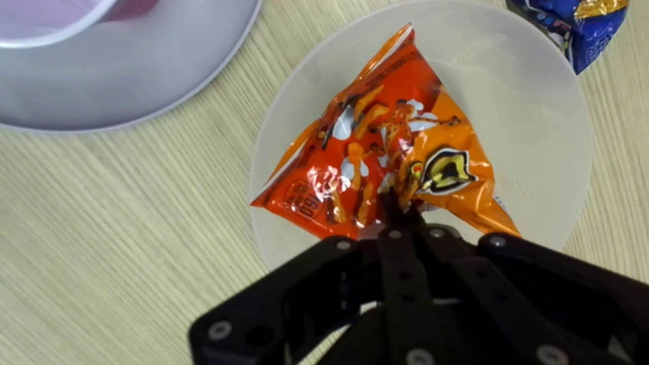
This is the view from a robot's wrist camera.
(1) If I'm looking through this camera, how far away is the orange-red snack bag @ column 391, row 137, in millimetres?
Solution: 146
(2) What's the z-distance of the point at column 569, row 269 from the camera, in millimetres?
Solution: 104
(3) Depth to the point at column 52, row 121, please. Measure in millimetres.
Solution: 235
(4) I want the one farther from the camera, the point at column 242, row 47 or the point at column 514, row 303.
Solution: point at column 242, row 47
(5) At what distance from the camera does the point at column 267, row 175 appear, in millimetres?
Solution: 196
